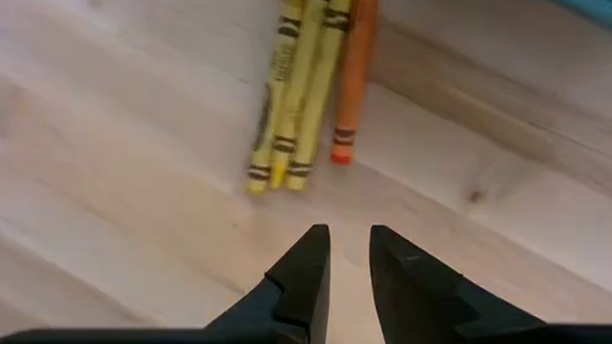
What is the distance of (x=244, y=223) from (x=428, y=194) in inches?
3.43

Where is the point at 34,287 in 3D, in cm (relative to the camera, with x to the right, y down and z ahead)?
(-16.2, 6.9, 23.9)

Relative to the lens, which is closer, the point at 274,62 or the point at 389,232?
the point at 389,232

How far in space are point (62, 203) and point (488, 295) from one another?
0.220 metres

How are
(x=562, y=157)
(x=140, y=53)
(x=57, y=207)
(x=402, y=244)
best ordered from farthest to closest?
1. (x=57, y=207)
2. (x=140, y=53)
3. (x=562, y=157)
4. (x=402, y=244)

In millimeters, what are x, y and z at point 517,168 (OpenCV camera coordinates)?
(85, -1, 155)

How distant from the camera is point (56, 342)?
0.109 feet

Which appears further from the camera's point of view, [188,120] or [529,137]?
[188,120]

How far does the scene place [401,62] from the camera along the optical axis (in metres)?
0.155

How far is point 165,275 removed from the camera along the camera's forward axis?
213mm

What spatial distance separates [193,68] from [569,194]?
166 mm

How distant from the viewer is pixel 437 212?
0.168 metres

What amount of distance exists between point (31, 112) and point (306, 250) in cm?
18.7

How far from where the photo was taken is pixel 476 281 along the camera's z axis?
6.80 inches

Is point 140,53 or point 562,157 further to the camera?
point 140,53

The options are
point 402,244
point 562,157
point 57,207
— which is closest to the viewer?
point 402,244

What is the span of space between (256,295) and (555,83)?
0.451ft

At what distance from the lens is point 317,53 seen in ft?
0.513

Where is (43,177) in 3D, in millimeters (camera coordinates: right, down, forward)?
(-139, 3, 214)

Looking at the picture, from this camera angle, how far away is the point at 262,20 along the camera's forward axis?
0.163 metres

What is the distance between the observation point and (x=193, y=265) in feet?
0.678

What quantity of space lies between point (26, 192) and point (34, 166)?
0.059 feet

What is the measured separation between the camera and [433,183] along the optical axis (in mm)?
165
